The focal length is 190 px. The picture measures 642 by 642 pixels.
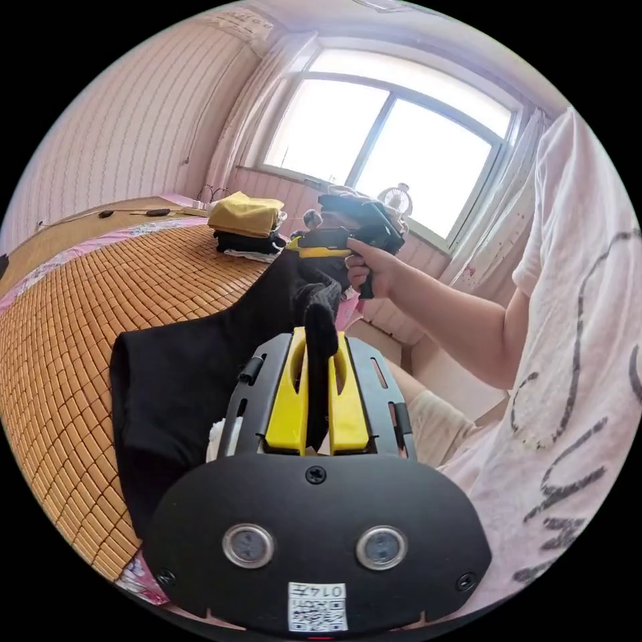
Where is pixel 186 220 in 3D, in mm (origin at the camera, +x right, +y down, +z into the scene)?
(-796, -628, 822)

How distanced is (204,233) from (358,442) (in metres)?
1.051

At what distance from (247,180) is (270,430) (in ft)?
7.415

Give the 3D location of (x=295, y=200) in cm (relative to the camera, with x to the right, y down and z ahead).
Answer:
(-25.4, -117.9, 150.1)

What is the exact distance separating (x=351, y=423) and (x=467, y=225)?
1859 millimetres

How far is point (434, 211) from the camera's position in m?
1.258

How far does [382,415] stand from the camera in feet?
0.225

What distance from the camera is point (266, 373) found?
0.278 ft

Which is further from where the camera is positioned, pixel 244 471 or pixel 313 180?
pixel 313 180

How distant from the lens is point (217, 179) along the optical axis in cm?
137.5

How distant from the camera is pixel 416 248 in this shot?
4.529 feet

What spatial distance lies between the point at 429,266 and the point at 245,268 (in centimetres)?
145.3

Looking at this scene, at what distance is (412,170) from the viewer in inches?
45.68

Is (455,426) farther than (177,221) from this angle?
No

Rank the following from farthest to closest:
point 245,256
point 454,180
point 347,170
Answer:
point 347,170, point 454,180, point 245,256

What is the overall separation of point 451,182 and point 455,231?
0.444 meters

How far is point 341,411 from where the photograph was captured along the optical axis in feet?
0.232

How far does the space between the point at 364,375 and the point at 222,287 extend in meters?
0.539

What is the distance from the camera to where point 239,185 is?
5.030ft

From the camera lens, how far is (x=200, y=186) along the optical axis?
1451mm

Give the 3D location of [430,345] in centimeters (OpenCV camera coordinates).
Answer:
(93.2, 15.3, 147.4)

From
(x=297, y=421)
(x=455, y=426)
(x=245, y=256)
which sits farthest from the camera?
(x=245, y=256)

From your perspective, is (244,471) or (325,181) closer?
(244,471)
